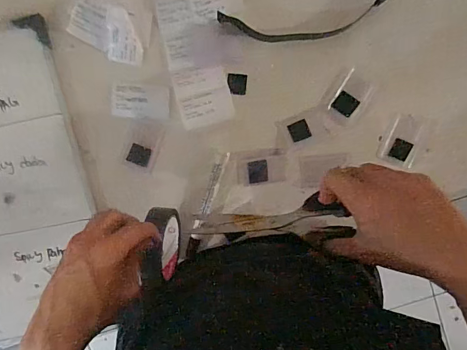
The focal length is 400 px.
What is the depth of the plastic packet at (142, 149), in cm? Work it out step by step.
Opposite edges: (151, 121), (137, 169)
Real size ≈ 6.4 cm
Apparent size = √((151 - 137)² + (169 - 121)²) = 50 px
Depth = focal length · real size / apparent size = 400 · 6.4 / 50 = 51.2 cm
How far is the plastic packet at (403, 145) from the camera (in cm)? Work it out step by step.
Opposite edges: (408, 114), (395, 168)
Real size ≈ 7.1 cm
Apparent size = √((408 - 395)² + (168 - 114)²) = 56 px
Depth = focal length · real size / apparent size = 400 · 7.1 / 56 = 50.7 cm
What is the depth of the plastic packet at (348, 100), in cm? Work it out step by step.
Opposite edges: (366, 79), (328, 119)
Real size ≈ 6.9 cm
Apparent size = √((366 - 328)² + (119 - 79)²) = 55 px
Depth = focal length · real size / apparent size = 400 · 6.9 / 55 = 50.2 cm
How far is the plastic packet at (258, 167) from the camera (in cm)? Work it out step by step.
Opposite edges: (237, 167), (286, 167)
Real size ≈ 6.4 cm
Apparent size = 286 - 237 = 49 px
Depth = focal length · real size / apparent size = 400 · 6.4 / 49 = 52.2 cm
